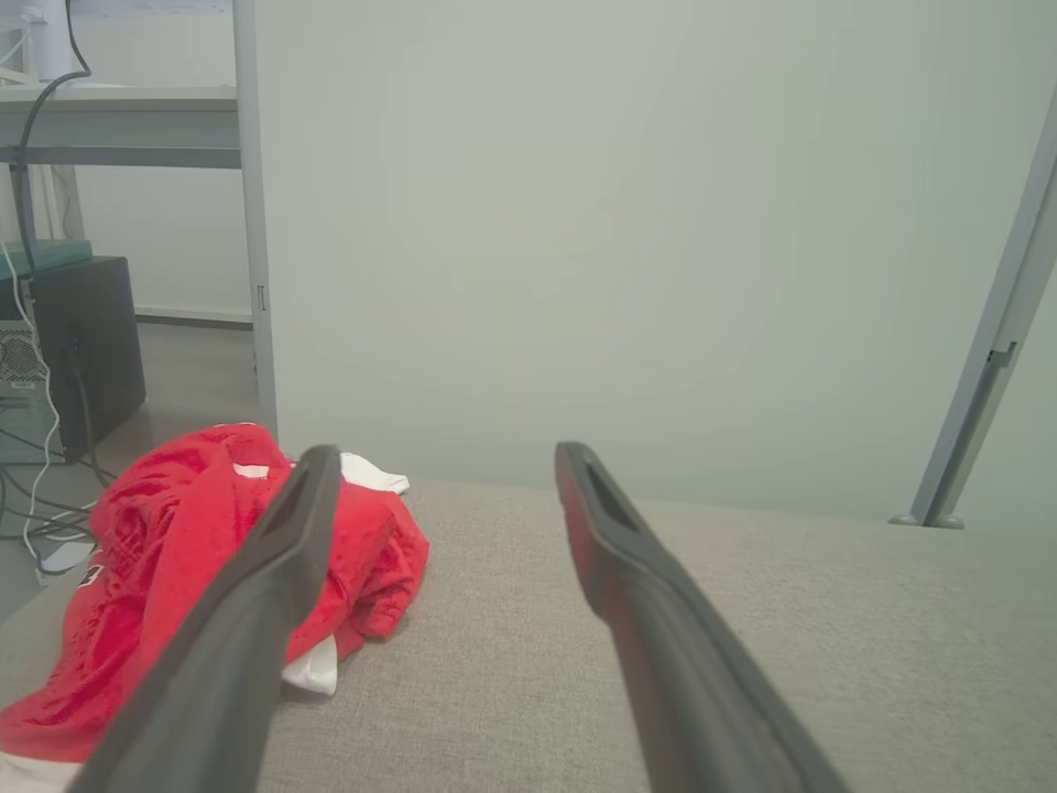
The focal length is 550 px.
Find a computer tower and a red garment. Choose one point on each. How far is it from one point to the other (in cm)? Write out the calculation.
Computer tower: pixel (77, 295), depth ~ 125.5 cm
Red garment: pixel (175, 516), depth ~ 26.4 cm
Difference across the image ~ 82.3 cm
Depth difference = 125.5 - 26.4 = 99.1 cm
Total distance = sqrt(difference across the image**2 + depth difference**2) = sqrt(82.3**2 + 99.1**2) = 128.8 cm
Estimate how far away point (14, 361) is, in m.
1.13
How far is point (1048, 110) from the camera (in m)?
0.57
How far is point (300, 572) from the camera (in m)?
0.08
